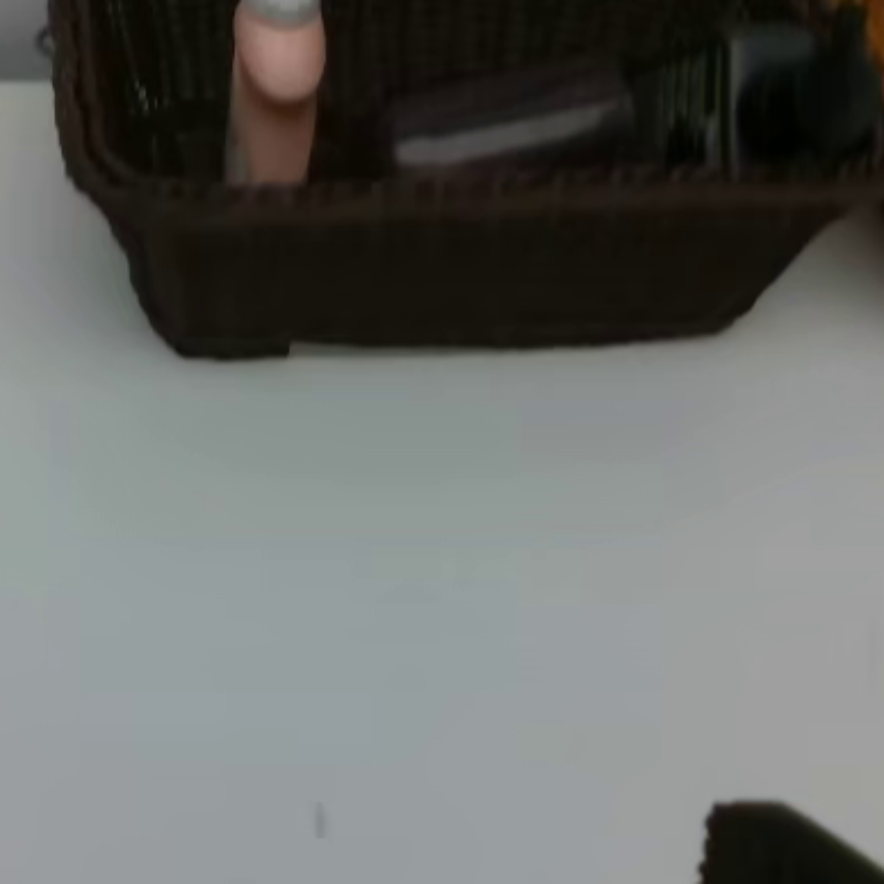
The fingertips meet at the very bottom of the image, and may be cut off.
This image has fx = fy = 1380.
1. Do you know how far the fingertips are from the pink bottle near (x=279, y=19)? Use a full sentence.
The Euclidean distance from the gripper fingertips to the pink bottle near (x=279, y=19) is 0.418m.
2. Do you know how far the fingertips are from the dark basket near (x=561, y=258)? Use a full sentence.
The Euclidean distance from the gripper fingertips to the dark basket near (x=561, y=258) is 0.407m.
